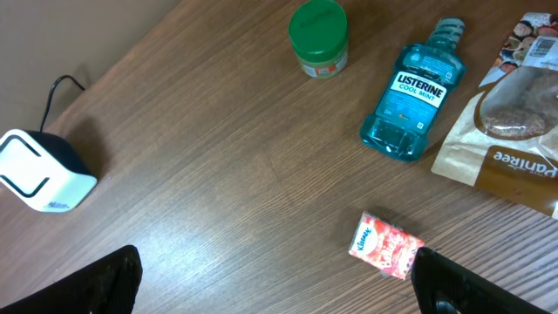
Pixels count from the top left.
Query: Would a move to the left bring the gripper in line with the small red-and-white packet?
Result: No
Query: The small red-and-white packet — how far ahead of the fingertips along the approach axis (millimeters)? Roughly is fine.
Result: 181 millimetres
